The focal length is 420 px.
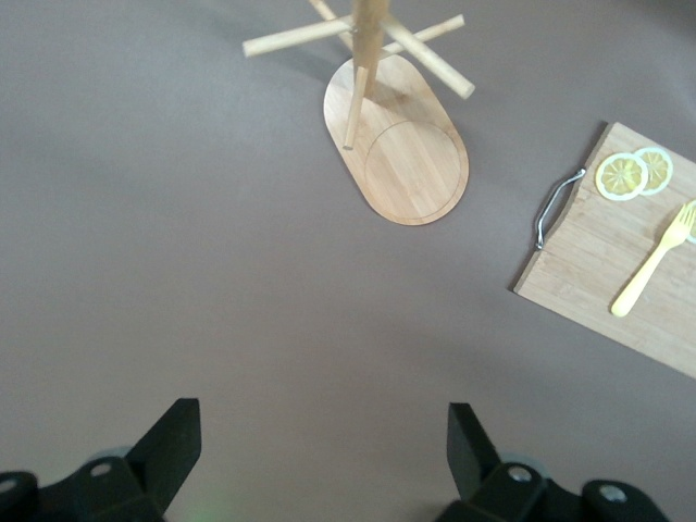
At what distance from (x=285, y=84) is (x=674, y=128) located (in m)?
0.490

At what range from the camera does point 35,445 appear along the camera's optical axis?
2.039 feet

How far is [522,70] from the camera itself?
51.5 centimetres

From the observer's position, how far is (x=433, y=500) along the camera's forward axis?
63.2 cm

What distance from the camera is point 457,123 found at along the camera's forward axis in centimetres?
52.8

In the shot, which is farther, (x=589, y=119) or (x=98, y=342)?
(x=98, y=342)

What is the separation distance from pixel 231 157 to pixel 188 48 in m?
0.138

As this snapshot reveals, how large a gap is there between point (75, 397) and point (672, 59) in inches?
35.90

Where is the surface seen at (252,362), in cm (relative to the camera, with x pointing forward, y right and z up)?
(59.2, -13.9, -13.6)

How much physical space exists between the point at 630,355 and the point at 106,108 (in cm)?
77.2

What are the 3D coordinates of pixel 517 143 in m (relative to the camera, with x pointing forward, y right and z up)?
(0.531, 0.210, 0.155)

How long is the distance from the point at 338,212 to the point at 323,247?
5.0 centimetres

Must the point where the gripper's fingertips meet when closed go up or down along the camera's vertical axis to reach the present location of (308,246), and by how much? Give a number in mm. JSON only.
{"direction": "up", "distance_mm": 88}

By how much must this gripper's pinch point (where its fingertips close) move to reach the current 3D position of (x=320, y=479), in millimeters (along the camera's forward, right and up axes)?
(462, -36, -257)

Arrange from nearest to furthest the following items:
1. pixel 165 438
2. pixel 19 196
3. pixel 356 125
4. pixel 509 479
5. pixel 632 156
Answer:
pixel 509 479, pixel 165 438, pixel 356 125, pixel 632 156, pixel 19 196

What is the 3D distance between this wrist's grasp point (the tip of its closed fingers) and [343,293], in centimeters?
40.8

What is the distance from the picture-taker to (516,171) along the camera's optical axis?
538 millimetres

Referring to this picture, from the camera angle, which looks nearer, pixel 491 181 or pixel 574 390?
pixel 491 181

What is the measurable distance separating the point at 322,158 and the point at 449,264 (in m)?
0.217

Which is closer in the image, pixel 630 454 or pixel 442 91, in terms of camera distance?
pixel 442 91

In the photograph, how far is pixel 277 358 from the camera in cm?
59.1

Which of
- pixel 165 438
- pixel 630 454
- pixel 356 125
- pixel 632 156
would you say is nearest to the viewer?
pixel 165 438

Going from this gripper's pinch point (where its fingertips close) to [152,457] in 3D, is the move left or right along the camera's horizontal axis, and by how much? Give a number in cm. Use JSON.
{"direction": "left", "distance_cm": 4.5}

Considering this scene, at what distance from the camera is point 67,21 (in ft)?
1.670

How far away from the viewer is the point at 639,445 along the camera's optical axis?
0.611 m

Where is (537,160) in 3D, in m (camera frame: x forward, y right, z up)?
(0.534, 0.237, 0.134)

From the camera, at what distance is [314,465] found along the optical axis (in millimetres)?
623
